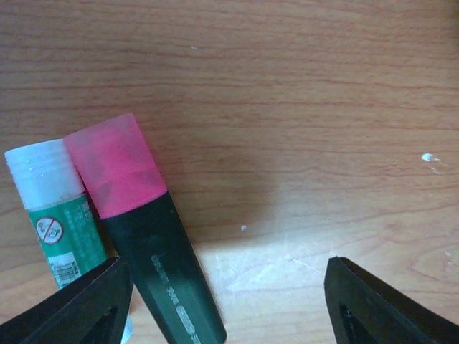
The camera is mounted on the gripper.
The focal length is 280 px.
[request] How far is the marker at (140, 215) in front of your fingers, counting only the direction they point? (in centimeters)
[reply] 1.3 centimeters along the approach axis.
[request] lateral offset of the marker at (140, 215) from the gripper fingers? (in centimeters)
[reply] 3.2 centimeters to the left or so.
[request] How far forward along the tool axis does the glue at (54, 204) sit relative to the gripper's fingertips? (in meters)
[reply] Something like 0.009 meters.
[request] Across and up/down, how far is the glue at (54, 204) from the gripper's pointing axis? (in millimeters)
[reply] Move 59 millimeters to the left and 22 millimeters up.
